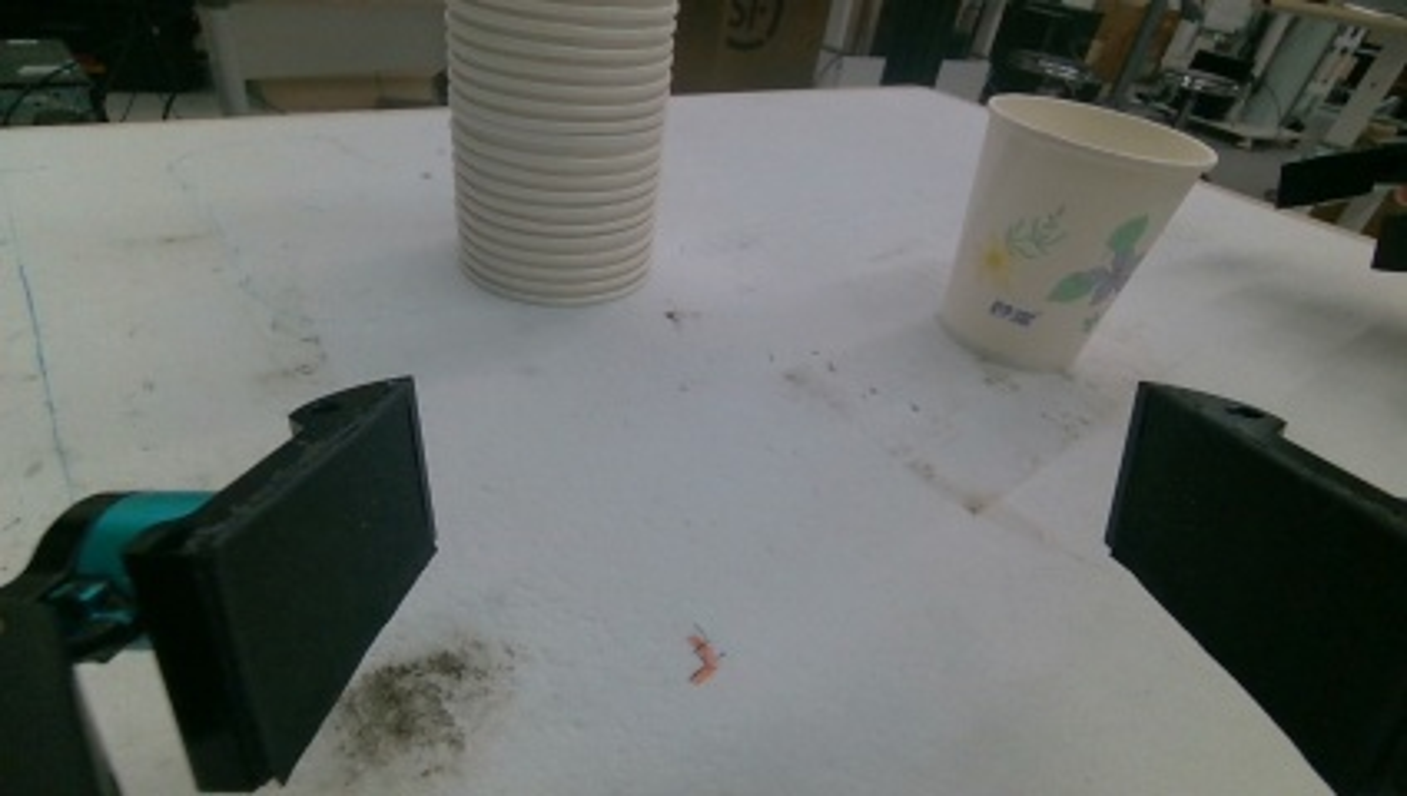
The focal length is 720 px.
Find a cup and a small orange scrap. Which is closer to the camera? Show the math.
Cup: at (1086, 174), depth ≈ 22.1 cm
Small orange scrap: at (711, 655), depth ≈ 14.9 cm
Depths: 14.9 < 22.1
Closer to the camera: small orange scrap
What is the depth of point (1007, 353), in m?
0.268
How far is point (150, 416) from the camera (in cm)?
18.2
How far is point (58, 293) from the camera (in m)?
0.219
